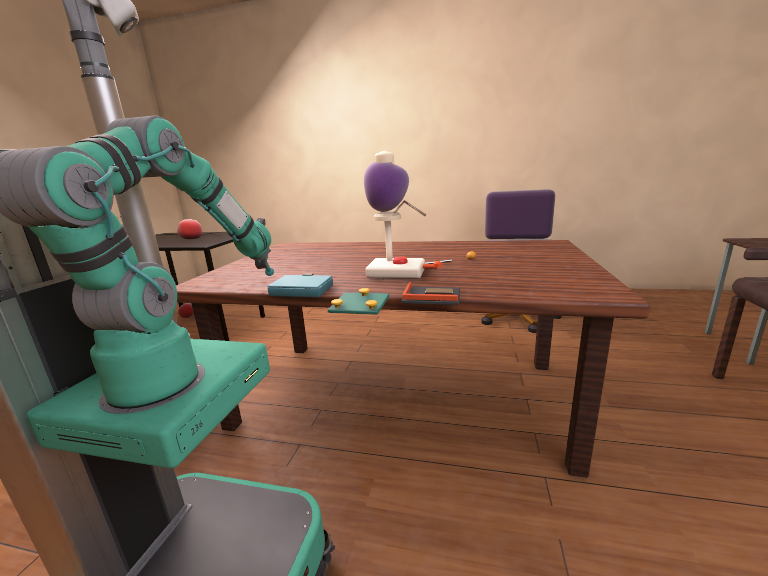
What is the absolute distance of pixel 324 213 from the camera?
3.602 m

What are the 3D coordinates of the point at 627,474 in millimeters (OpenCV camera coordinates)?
(907, 694, 1326)

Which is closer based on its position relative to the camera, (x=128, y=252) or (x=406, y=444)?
(x=128, y=252)

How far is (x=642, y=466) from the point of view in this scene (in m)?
1.356

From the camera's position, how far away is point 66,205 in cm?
47.4

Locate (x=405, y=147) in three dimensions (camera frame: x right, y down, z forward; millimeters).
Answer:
(195, -1273, 3225)

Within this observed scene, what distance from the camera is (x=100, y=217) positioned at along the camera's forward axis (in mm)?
529

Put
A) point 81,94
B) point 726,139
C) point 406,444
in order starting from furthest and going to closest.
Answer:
point 81,94 > point 726,139 > point 406,444

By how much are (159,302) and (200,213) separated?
379.7 cm

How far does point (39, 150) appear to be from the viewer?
18.23 inches

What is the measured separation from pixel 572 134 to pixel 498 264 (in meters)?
2.096

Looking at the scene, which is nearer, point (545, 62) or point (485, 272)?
point (485, 272)

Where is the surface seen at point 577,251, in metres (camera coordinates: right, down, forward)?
(0.889, -0.168, 1.636)

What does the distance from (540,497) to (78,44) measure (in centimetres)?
173.0

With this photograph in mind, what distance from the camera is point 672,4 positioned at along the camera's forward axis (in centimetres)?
251.6

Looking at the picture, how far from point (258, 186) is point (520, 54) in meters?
2.645

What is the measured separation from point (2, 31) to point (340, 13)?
2.380 meters

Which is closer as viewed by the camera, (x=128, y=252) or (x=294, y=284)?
(x=128, y=252)

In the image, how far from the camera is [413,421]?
1.668 m

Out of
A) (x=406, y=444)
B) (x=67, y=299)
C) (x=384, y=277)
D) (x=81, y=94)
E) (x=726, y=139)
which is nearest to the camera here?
(x=67, y=299)

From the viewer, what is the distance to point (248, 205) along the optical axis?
3.765m

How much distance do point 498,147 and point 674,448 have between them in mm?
2468

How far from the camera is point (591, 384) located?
119.8 cm
